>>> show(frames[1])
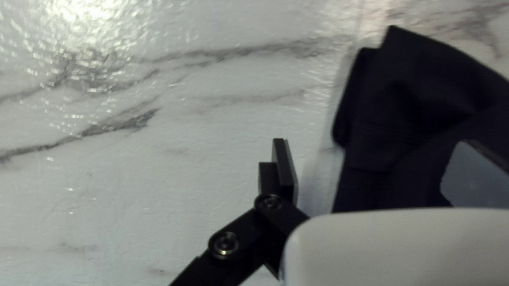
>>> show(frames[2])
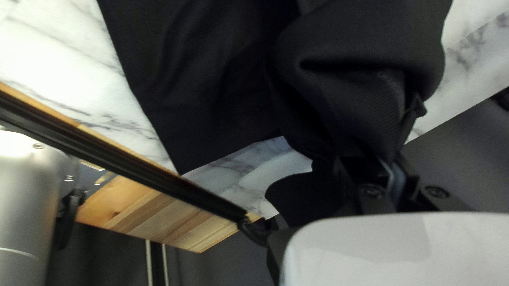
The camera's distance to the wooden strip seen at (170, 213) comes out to 46.0 cm.
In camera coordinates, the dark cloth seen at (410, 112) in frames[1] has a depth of 20.1 cm.
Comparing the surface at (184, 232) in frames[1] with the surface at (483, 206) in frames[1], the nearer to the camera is the surface at (483, 206) in frames[1].
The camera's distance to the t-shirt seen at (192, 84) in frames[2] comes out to 27.9 cm.
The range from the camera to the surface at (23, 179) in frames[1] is 22.0 cm.
